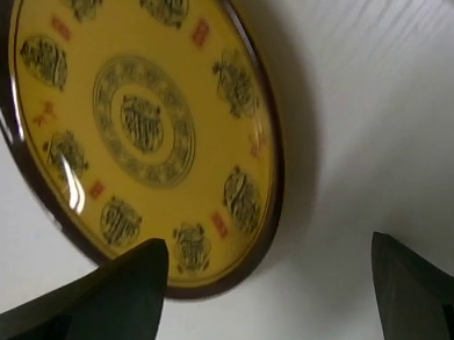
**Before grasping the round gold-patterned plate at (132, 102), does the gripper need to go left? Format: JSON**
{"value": true}

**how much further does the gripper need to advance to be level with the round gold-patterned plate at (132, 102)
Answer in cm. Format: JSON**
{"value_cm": 5.9}

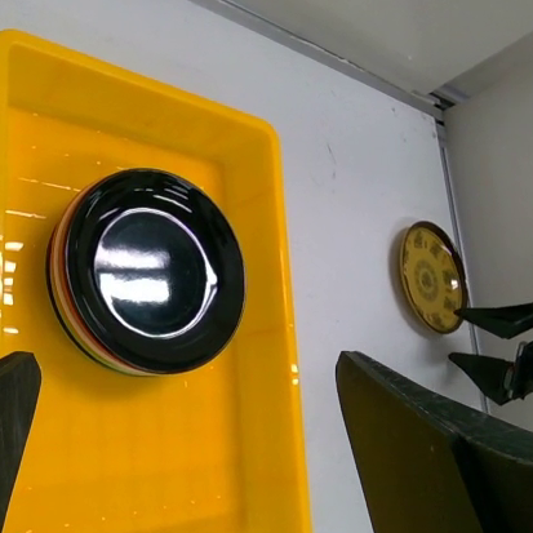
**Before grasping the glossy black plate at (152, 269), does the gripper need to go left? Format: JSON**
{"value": true}

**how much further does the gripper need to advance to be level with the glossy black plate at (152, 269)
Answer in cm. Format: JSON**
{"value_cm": 16.9}

